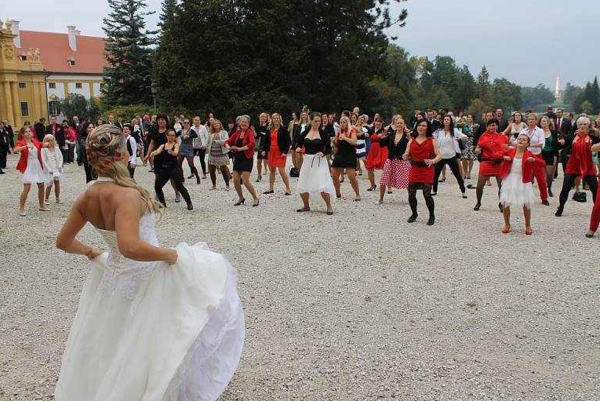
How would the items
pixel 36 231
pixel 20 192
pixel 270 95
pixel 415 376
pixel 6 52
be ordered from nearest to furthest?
pixel 415 376, pixel 36 231, pixel 20 192, pixel 270 95, pixel 6 52

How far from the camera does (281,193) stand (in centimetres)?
1384

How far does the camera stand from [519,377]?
14.1ft

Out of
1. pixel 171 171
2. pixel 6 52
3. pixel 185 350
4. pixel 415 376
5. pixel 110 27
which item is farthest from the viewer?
pixel 6 52

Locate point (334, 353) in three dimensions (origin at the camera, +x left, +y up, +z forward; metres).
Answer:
(-0.30, -1.33, 4.75)

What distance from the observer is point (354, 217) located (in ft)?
35.3

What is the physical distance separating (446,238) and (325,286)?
3.25 meters

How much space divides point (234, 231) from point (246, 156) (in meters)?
2.72

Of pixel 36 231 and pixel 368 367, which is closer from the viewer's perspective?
pixel 368 367

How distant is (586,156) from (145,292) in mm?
9230

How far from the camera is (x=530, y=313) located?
18.6 ft

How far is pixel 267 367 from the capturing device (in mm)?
4507

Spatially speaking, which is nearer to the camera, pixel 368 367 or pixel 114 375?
pixel 114 375

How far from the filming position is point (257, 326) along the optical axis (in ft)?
17.6

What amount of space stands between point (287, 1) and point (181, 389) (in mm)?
34895

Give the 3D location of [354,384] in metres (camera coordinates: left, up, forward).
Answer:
(-0.42, -1.42, 4.21)

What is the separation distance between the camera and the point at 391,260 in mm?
7723

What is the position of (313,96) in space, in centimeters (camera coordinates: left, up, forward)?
(-90, 704, 3679)

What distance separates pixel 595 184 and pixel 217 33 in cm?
2921

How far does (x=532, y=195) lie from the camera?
903cm

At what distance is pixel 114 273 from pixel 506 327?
12.5 ft

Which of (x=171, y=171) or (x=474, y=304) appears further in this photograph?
(x=171, y=171)

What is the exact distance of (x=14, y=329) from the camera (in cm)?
542
